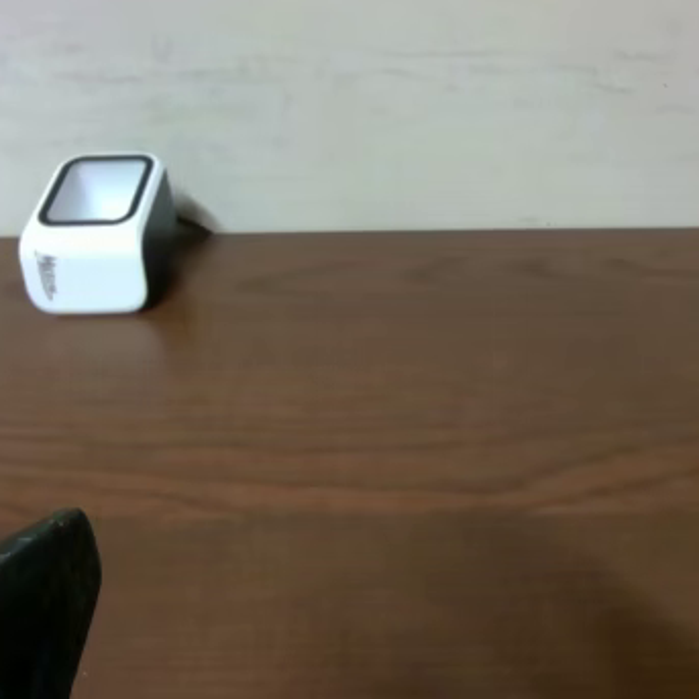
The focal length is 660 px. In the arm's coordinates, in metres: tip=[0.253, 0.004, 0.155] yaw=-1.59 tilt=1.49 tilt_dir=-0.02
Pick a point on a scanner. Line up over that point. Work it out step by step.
Scanner: at (94, 235)
Spot straight below the gripper: below the image
Gap right in the image ~ -0.231 m
Gap up in the image ~ 0.362 m
Image right, in the arm's axes = (cos(yaw), sin(yaw)) = (cos(-1.59), sin(-1.59)) = (-0.019, -1.000)
Image up, in the arm's axes = (-sin(yaw), cos(yaw)) = (1.000, -0.019)
Move = gap right * image right + gap up * image up = -0.231 * (-0.019, -1.000) + 0.362 * (1.000, -0.019) = (0.366, 0.224) m
Goal = tip + move = (0.253, 0.004) + (0.366, 0.224) = (0.619, 0.228) m
Length of the move = sqrt(0.366**2 + 0.224**2) = 0.429 m
Lined up to begin with (within 0.02 m)? 0.429 >= 0.02, so no
